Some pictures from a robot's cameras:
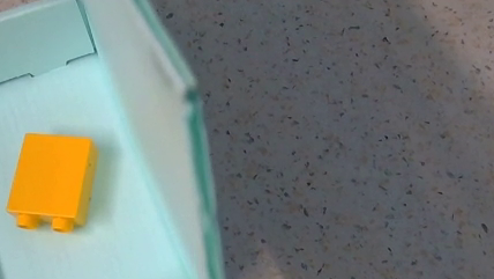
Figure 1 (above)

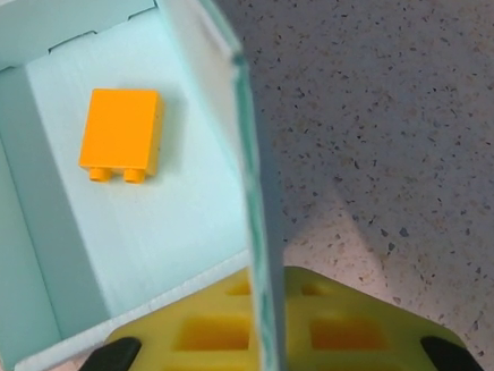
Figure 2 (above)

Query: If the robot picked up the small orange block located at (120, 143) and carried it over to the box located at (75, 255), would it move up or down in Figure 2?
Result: down
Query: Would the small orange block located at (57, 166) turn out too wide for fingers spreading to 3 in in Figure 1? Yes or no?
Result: no
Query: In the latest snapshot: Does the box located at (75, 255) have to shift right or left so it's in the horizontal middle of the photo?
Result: right
